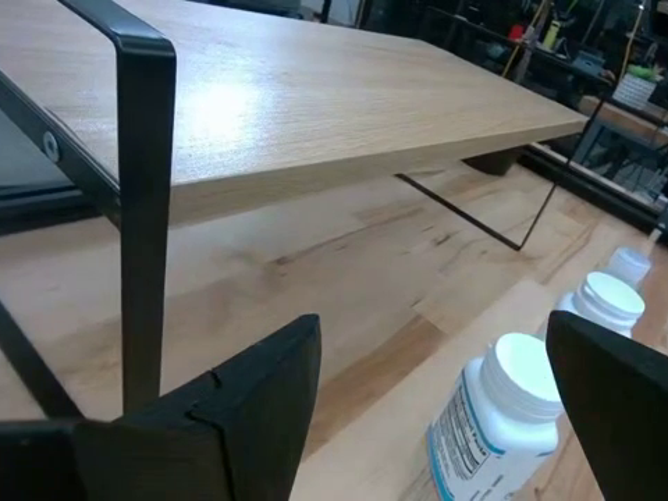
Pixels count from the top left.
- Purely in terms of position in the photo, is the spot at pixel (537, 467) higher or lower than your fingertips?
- Lower
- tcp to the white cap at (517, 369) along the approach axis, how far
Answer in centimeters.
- 6.8 cm
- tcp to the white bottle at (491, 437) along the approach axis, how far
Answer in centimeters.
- 5.9 cm
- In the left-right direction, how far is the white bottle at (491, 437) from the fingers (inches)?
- Right 1.3 in
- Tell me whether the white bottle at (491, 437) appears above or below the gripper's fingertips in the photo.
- Below
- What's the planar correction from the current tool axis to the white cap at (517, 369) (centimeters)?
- Right 4.3 cm, down 5.6 cm
